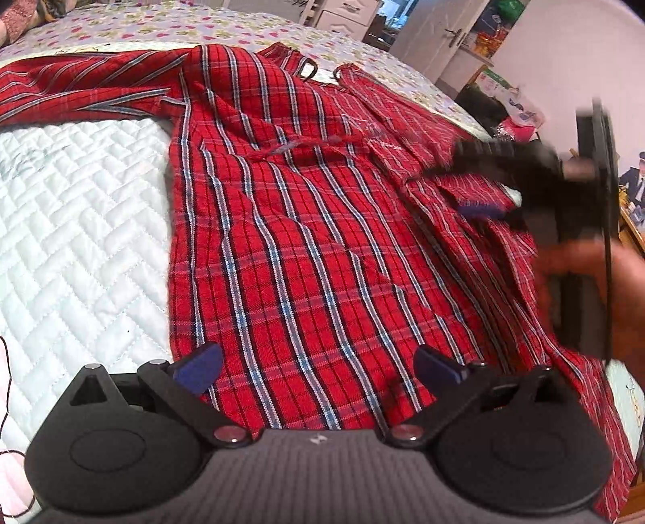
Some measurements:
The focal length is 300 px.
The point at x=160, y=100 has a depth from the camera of 20.6 cm.
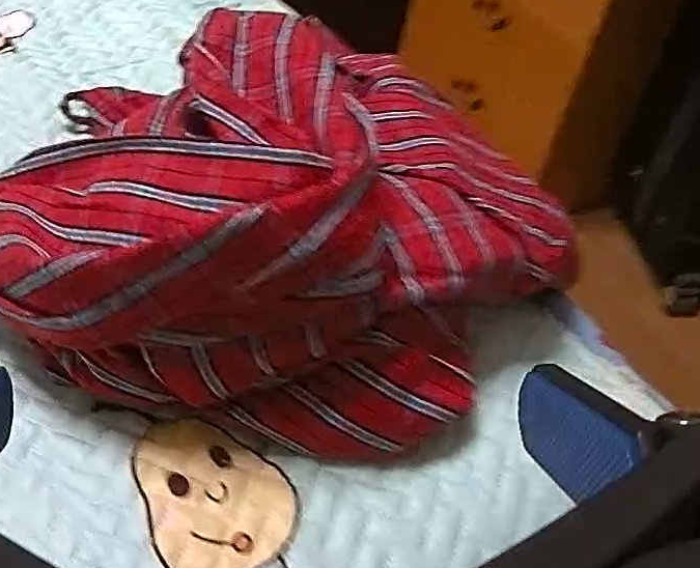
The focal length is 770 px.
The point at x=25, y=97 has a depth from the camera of 51.3 cm.
